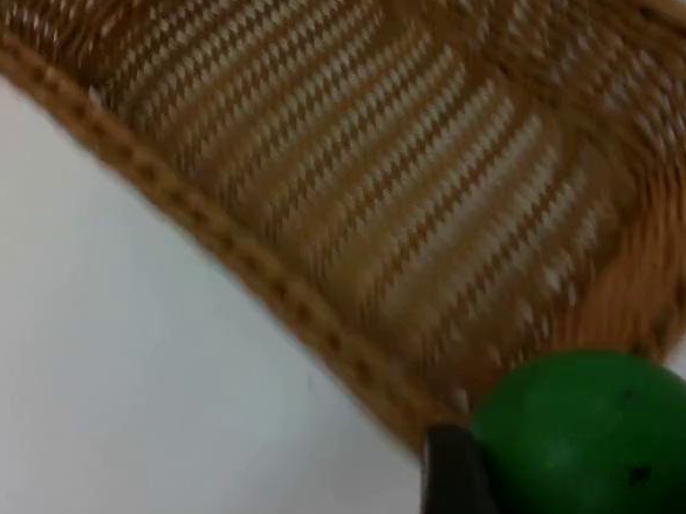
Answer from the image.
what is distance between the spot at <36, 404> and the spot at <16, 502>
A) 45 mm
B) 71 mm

B)

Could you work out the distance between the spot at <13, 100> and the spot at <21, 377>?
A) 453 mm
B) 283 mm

B)

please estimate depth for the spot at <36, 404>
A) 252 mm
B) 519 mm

B)

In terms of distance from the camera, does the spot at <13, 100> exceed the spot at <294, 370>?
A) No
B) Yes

B)

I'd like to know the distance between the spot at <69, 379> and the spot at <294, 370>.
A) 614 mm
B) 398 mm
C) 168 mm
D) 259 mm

C)

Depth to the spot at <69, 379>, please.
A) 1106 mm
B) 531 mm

B)

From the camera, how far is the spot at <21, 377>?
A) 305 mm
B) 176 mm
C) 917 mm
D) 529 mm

D)

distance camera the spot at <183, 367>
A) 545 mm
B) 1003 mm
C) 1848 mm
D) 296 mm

A)

